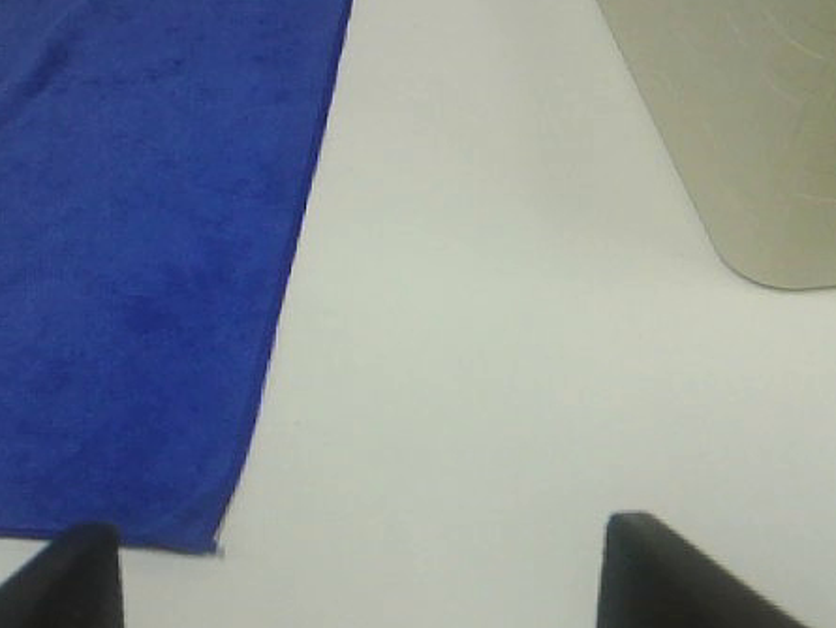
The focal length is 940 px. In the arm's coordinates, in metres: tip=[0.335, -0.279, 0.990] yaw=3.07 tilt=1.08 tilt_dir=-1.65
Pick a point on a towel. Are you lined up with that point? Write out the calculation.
Towel: pixel (53, 243)
Where the gripper would land if lowered straight down: below the picture
Error right in the picture ≈ -0.143 m
Error up in the picture ≈ 0.303 m
Picture right, in the arm's axes = (cos(yaw), sin(yaw)) = (cos(3.07), sin(3.07)) = (-0.997, 0.072)
Picture up, in the arm's axes = (-sin(yaw), cos(yaw)) = (-0.072, -0.997)
Move = error right * picture right + error up * picture up = -0.143 * (-0.997, 0.072) + 0.303 * (-0.072, -0.997) = (0.121, -0.312) m
New position = tip + move = (0.335, -0.279) + (0.121, -0.312) = (0.456, -0.591) m
Distance to move = sqrt(0.121^2 + (-0.312)^2) = 0.335 m
Lined up (within 0.02 m)? 0.335 >= 0.02, so no
